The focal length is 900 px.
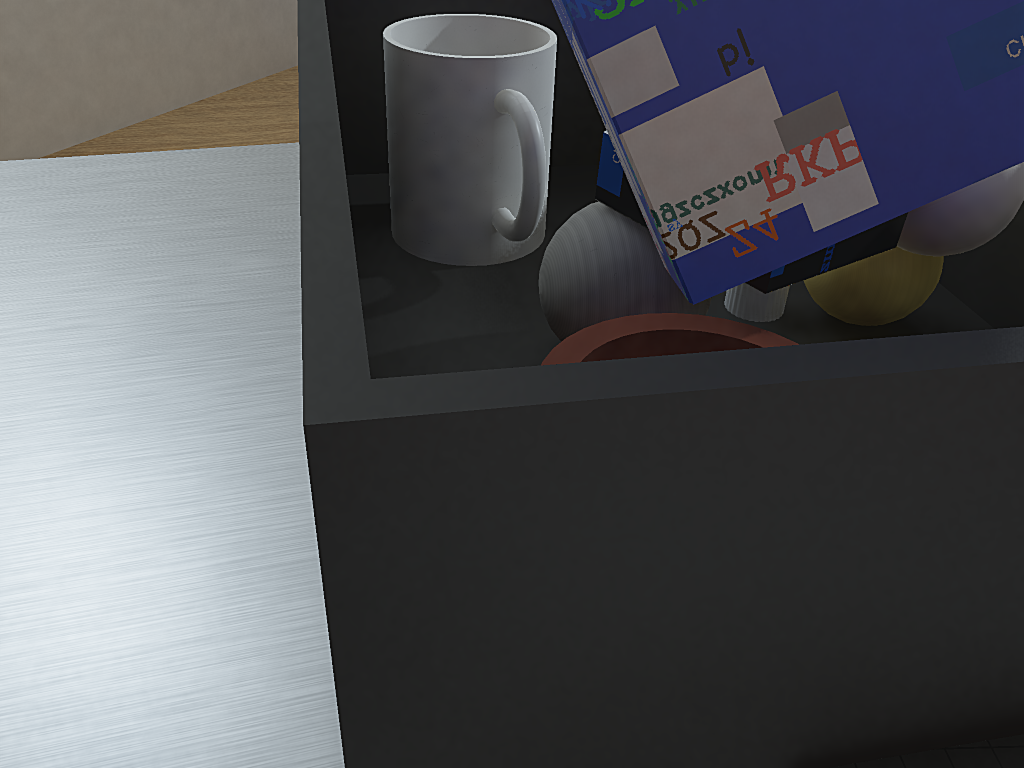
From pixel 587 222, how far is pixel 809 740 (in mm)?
189

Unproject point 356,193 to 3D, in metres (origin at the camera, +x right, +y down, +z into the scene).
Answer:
(-0.085, -0.105, 0.494)

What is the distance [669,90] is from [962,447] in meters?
0.096

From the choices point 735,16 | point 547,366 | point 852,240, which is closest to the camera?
point 547,366

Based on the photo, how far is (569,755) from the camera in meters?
0.197

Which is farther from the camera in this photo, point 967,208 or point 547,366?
point 967,208

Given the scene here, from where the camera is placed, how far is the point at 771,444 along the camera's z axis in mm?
155

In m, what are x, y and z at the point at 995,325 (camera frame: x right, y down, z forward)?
(0.213, -0.026, 0.397)

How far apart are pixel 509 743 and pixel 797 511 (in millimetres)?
79

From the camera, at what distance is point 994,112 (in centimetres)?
19.4

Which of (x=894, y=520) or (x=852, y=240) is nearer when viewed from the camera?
(x=894, y=520)

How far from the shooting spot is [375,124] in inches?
19.76

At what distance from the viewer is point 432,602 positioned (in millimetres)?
161

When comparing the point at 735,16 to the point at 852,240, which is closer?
the point at 735,16

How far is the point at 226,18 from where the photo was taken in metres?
3.370

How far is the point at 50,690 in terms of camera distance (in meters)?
0.234

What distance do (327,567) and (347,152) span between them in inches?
15.61

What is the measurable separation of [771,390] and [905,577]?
6.5 cm

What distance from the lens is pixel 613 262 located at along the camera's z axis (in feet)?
1.043

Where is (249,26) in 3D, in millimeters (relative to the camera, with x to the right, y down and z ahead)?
(-1016, -1384, 3484)

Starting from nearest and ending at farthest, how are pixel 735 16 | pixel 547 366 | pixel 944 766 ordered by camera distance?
1. pixel 547 366
2. pixel 735 16
3. pixel 944 766

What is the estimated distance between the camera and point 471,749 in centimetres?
18.9

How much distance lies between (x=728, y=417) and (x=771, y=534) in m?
0.032
